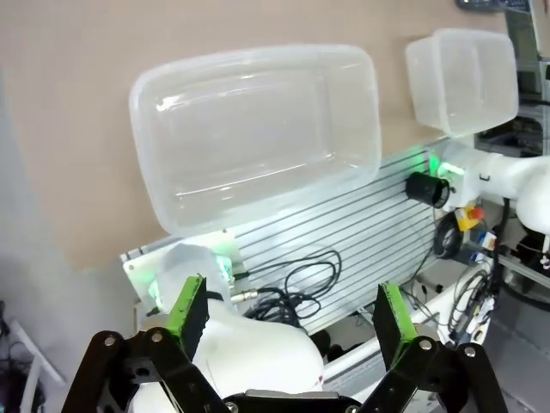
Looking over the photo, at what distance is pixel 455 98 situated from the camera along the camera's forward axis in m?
0.615

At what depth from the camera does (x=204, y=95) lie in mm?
429

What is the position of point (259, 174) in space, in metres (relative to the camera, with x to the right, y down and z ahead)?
(-0.025, -0.059, 0.498)

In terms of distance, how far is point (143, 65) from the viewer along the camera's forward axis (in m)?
0.384

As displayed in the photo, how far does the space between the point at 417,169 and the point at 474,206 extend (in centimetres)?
27.3

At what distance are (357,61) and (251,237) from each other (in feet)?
1.387

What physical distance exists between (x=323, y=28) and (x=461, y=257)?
2.976ft

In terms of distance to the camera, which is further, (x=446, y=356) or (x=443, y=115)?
(x=443, y=115)

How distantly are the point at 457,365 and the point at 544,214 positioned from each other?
2.309ft

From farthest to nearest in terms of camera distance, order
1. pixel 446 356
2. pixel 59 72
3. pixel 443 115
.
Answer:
pixel 443 115 > pixel 59 72 > pixel 446 356

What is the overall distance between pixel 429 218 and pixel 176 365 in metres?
0.951

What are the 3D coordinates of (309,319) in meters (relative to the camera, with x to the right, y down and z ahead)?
(0.095, 0.297, 0.817)

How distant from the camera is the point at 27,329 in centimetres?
120.3

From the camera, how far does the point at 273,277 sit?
28.55 inches

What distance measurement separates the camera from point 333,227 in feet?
2.494

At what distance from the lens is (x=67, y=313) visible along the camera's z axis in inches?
50.77

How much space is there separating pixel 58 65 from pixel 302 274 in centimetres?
67.8

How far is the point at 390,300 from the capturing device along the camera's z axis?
0.120 metres

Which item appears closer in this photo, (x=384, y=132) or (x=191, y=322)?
(x=191, y=322)

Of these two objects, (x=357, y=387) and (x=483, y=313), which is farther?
(x=483, y=313)

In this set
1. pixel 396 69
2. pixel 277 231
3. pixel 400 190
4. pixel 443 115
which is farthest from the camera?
pixel 400 190

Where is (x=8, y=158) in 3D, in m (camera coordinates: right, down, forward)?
(-1.187, -0.233, 1.003)

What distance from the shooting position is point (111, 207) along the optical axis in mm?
426
